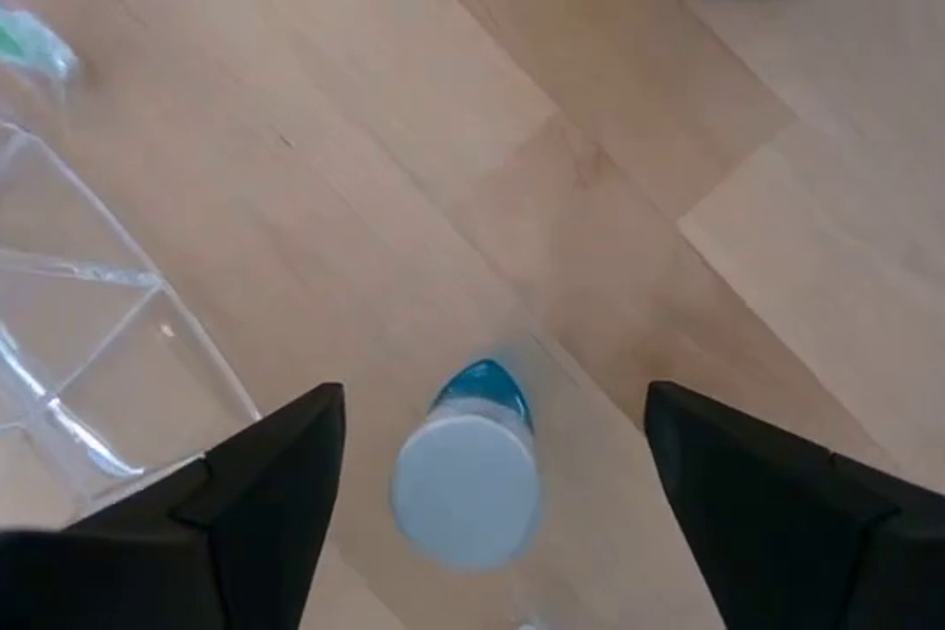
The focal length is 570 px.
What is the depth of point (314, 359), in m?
0.177
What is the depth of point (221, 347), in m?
0.180
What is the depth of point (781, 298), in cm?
16.5
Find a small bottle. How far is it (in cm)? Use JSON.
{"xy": [464, 492], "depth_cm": 8.2}
